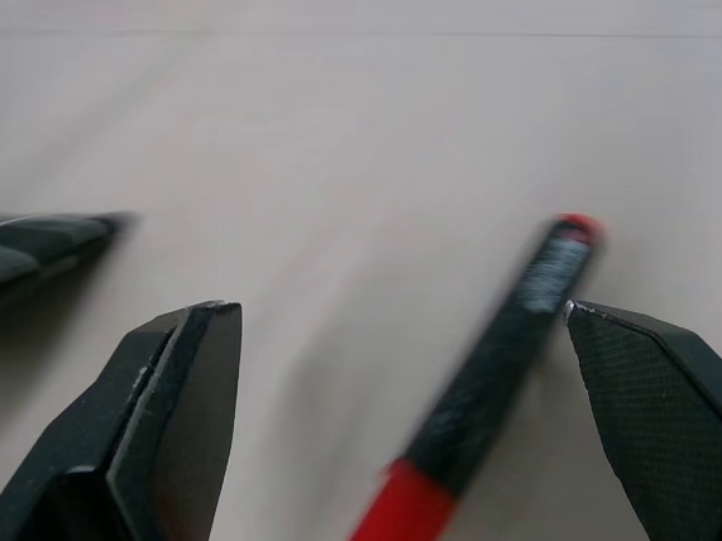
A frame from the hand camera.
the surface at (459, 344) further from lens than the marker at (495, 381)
Yes
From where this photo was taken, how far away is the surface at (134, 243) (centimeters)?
18.9 cm
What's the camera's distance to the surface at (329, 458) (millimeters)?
127 mm
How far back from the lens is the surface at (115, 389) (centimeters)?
6.2 cm
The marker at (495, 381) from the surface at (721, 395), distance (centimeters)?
5.8 cm
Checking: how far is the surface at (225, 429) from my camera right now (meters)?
0.084 m
